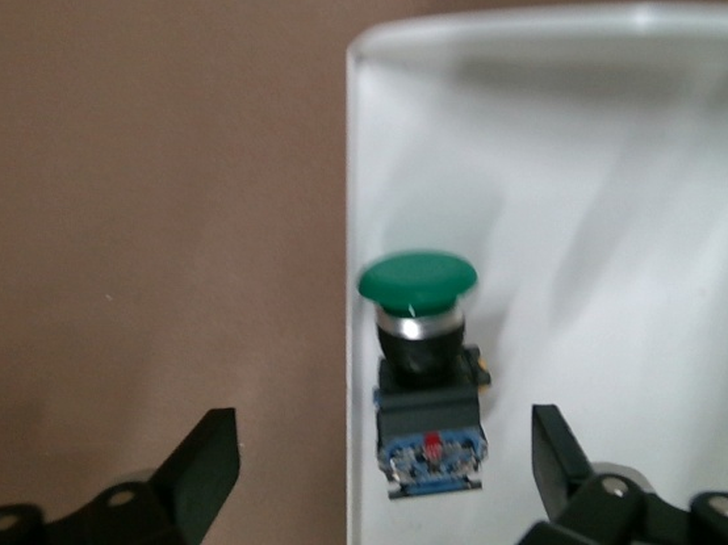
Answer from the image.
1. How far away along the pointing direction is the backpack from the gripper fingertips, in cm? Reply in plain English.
I can't see the backpack here.
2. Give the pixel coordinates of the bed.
I don't see a bed.
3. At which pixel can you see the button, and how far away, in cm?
column 418, row 363, 21.3 cm
